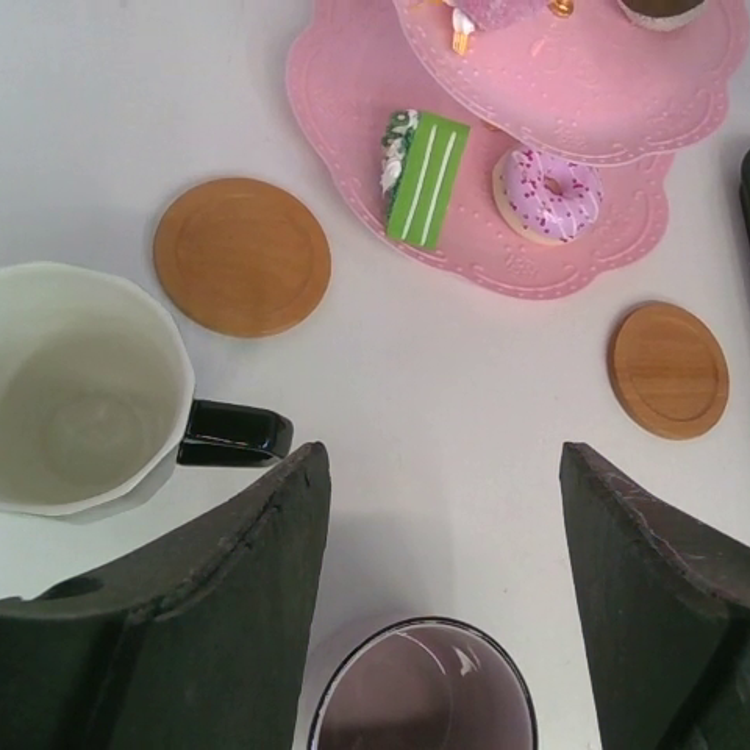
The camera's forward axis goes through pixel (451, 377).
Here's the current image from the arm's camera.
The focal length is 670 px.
Find the pink donut in the camera frame (x forward, y left, z up) and report its coordinates in millimetres.
(403, -58, 114)
Tell me the x, y, z offset in millimetres from the gripper's fingertips to the green striped pastry, along camera axes x forward, y left, z up.
(213, 14, 148)
